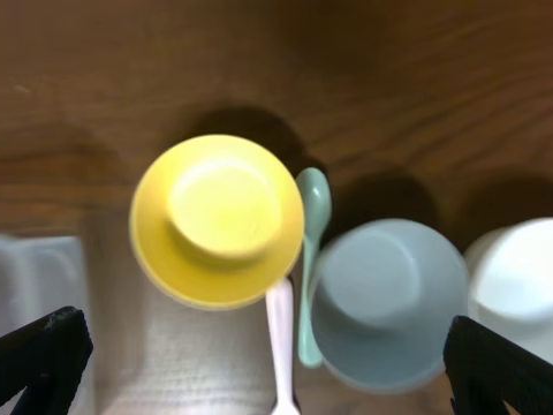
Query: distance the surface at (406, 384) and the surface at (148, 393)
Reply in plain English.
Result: roughly 8.0 inches
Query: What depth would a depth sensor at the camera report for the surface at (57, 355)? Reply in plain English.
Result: The surface at (57, 355) sits about 3.2 inches away.
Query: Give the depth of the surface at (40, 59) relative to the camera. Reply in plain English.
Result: Maybe 11.2 inches.
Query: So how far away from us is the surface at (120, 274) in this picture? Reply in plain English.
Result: Somewhere near 11.7 inches.
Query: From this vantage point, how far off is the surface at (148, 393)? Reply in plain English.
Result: The camera is 12.0 inches from the surface at (148, 393).
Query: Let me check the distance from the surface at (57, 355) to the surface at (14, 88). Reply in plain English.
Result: That's roughly 11.4 inches.
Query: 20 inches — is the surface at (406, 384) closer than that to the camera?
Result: Yes
